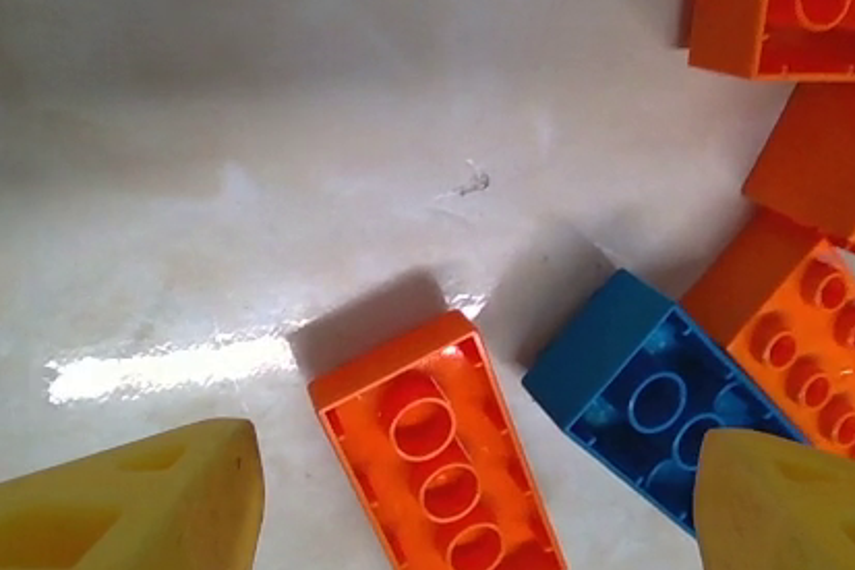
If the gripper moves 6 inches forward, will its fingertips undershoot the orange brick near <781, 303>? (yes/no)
No
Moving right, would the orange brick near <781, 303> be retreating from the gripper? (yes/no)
Yes
